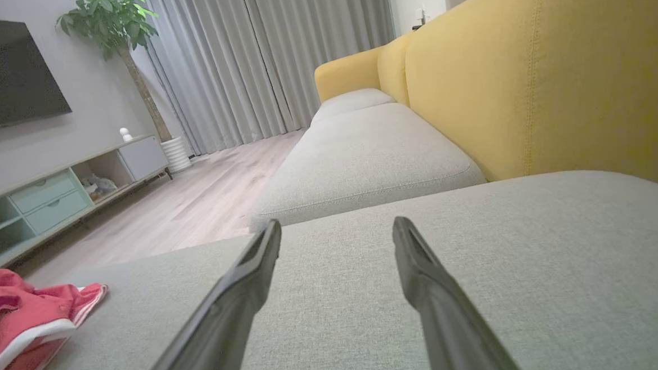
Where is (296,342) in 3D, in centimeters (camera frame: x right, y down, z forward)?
(-2.8, 13.6, 23.0)

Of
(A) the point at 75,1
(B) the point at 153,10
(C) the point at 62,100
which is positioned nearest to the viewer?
(C) the point at 62,100

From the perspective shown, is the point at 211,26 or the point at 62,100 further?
the point at 211,26

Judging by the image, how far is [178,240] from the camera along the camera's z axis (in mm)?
1448

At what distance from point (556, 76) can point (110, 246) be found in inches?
84.71

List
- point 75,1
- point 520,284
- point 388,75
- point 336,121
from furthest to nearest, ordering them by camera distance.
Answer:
1. point 75,1
2. point 388,75
3. point 336,121
4. point 520,284

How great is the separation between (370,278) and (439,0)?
6.108 ft

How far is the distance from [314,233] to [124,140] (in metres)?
3.017

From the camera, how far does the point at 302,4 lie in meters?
3.223

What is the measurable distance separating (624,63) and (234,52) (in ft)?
12.071

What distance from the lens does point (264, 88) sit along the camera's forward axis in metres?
3.568

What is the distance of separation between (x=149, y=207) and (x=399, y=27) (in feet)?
9.308

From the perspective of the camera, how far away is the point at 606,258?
0.758 ft

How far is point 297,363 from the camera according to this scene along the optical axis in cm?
21.2

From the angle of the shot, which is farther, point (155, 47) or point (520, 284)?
point (155, 47)

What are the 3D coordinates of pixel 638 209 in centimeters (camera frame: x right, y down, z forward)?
(34.0, 2.6, 28.4)

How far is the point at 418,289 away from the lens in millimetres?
80

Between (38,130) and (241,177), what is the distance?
1553 mm

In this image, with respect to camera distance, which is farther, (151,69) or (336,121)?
(151,69)

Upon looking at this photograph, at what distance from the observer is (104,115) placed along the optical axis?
8.850 feet

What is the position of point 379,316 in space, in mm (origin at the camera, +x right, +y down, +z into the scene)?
(44, 115, 233)

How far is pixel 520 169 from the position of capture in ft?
1.804

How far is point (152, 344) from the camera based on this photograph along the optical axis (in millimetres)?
271
